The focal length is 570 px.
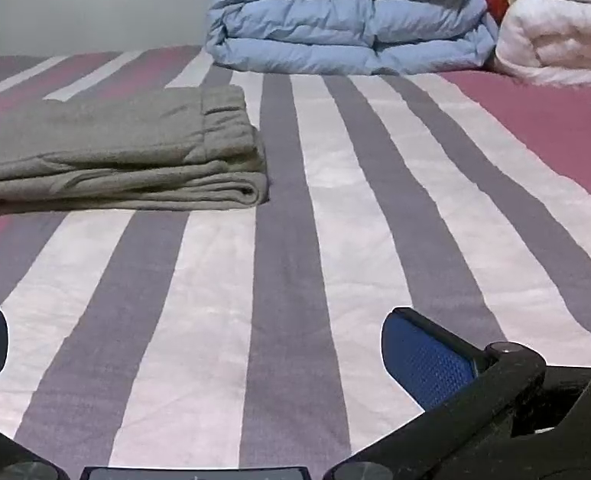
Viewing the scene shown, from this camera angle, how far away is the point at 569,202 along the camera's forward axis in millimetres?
477

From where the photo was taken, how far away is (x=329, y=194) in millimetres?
494

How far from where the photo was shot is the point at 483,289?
35.8 centimetres

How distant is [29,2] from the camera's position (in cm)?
172.4

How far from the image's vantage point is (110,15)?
1786 mm

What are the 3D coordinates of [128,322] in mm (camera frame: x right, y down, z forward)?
(-97, 50, 321)

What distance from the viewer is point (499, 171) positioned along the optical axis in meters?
0.556

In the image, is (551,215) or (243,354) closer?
(243,354)

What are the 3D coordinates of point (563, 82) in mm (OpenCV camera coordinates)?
(524, -280, 971)

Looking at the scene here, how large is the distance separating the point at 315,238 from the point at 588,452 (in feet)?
1.186

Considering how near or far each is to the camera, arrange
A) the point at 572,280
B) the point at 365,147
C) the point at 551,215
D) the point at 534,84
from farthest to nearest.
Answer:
the point at 534,84 → the point at 365,147 → the point at 551,215 → the point at 572,280

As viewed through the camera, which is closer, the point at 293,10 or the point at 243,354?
the point at 243,354

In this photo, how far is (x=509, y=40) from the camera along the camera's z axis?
0.980m

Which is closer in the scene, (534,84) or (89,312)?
(89,312)

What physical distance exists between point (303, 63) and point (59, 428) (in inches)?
34.63

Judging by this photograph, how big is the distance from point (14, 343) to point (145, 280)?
0.102 metres

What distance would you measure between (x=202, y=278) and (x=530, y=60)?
87.6cm

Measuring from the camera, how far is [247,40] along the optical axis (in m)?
0.993

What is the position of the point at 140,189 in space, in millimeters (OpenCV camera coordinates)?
(-132, -43, 472)

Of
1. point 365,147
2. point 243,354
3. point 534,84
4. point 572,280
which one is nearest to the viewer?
point 243,354

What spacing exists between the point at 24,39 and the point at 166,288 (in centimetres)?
182.8

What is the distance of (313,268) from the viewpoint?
0.383m

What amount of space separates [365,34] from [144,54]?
0.575 m
